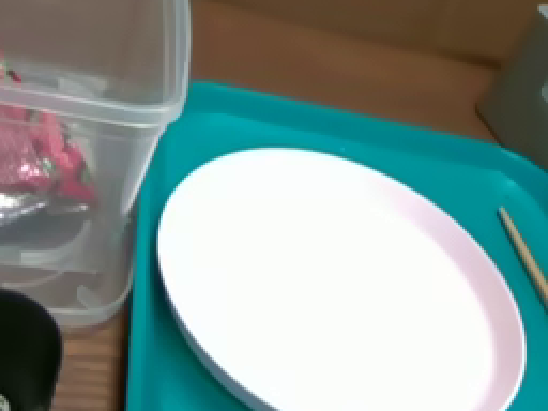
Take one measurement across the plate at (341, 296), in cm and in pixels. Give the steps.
Actual size ≈ 18.0 cm
Edges: (172, 197), (504, 408)
Size in the image = sqrt((504 - 172)^2 + (408 - 197)^2) = 393 px
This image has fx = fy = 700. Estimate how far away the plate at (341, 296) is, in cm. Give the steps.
Depth = focal length * actual size / size in the image = 700 * 18.0 / 393 = 32.1 cm
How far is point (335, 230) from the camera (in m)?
0.390
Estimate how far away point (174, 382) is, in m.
0.281
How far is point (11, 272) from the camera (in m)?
0.294
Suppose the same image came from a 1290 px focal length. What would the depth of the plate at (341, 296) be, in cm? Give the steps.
Depth = focal length * actual size / size in the image = 1290 * 18.0 / 393 = 59.1 cm
